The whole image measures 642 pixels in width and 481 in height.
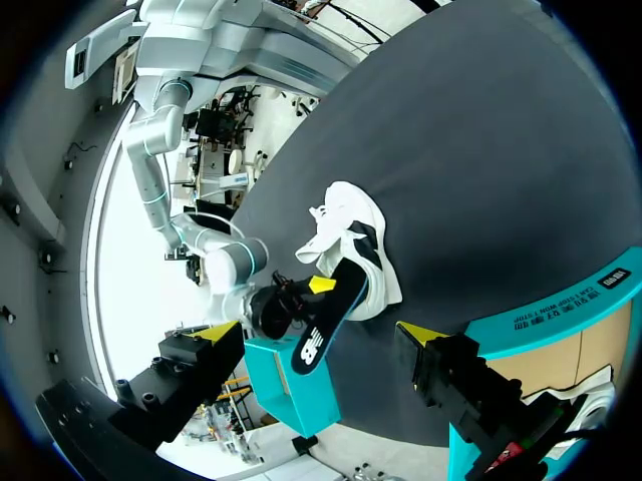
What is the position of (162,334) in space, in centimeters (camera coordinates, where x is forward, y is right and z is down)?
(214.9, -217.7, 123.0)

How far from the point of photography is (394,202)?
15.21 inches

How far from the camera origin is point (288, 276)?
0.687 m

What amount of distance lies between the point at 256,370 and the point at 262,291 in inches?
21.97

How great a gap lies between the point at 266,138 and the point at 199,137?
1.679 m

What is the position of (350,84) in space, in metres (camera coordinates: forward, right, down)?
(0.447, 0.085, -0.435)

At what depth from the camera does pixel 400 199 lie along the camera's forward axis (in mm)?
375

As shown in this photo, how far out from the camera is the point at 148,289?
2248mm

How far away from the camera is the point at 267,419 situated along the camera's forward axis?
96.15 inches

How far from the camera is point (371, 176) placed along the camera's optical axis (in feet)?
1.395

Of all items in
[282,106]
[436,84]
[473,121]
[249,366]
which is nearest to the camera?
[473,121]

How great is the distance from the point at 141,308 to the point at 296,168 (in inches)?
118.75

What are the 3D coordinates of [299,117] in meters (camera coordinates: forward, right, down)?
(1.950, -0.208, -1.357)

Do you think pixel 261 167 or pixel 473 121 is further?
pixel 261 167

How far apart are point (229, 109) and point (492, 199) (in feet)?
13.208

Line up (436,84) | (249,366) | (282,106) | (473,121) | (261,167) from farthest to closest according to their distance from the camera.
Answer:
(261,167), (282,106), (249,366), (436,84), (473,121)

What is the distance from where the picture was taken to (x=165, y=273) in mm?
2483

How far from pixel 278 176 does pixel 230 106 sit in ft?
11.129

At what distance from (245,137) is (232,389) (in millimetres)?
4124

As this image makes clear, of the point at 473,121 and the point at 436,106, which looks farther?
the point at 436,106

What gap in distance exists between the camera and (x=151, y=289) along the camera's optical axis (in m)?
2.278

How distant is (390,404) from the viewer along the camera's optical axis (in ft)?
1.234
